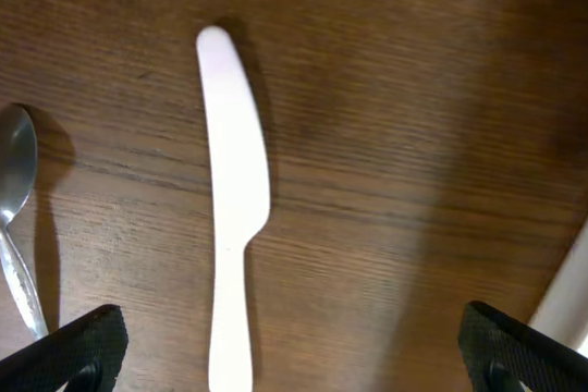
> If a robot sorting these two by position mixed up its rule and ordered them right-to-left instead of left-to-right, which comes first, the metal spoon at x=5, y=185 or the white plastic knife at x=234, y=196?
the white plastic knife
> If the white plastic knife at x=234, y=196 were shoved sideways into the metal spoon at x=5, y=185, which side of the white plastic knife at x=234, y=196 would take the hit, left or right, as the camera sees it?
left
